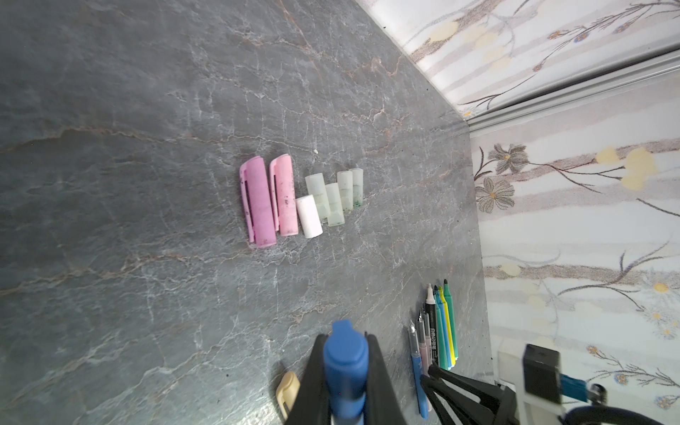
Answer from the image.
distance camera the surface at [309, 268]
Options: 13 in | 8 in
8 in
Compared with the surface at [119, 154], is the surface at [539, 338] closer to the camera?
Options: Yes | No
No
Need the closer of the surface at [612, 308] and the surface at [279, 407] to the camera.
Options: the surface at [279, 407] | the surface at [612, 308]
the surface at [279, 407]
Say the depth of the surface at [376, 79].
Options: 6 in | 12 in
12 in
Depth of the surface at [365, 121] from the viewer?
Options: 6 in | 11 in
11 in
